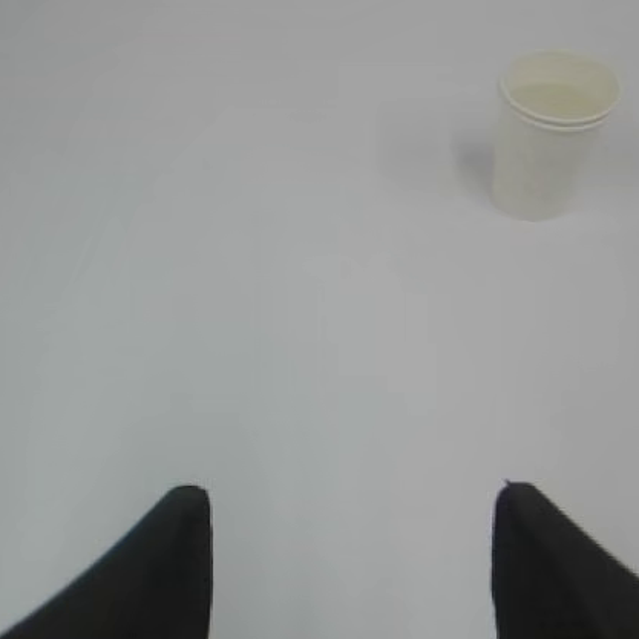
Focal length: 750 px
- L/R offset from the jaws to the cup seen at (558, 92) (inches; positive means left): -5.3
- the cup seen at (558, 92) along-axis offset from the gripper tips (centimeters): 40.4
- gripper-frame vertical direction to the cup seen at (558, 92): up
